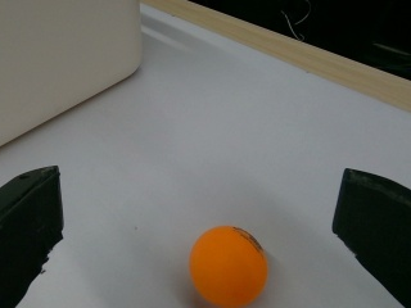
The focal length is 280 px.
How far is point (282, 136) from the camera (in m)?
0.232
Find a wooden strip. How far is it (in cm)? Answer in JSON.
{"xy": [308, 61], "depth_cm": 33.8}
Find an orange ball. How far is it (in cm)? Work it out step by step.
Location: (229, 265)
Edge pixels: (189, 266), (267, 266)
Size in the image = 267 - 189 = 78 px
Physical size ≈ 3.9 cm
Distance from the camera = focal length · physical size / size in the image = 280 · 3.9 / 78 = 14.0 cm
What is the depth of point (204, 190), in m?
0.200
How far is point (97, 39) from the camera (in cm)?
23.0
